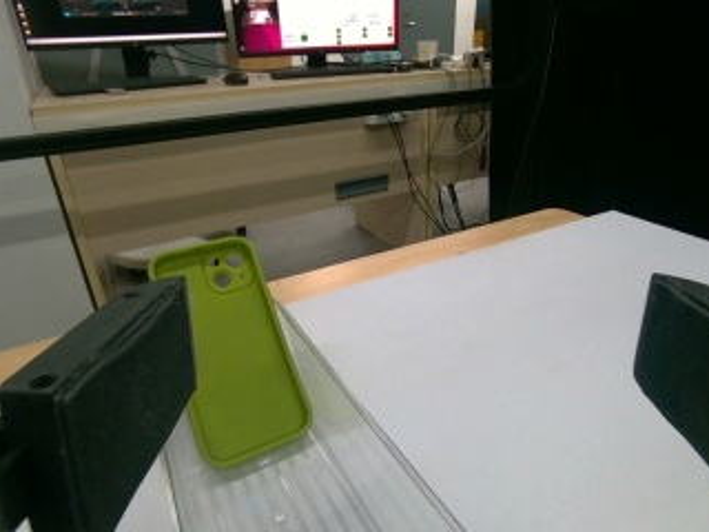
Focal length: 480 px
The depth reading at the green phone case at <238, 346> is thirty-four centimetres.
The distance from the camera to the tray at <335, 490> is twenty-nine centimetres.
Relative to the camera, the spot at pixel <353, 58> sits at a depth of one hundred eighty-nine centimetres.
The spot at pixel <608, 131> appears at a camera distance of one hundred forty-eight centimetres.
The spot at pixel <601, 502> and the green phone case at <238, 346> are twenty-five centimetres apart.
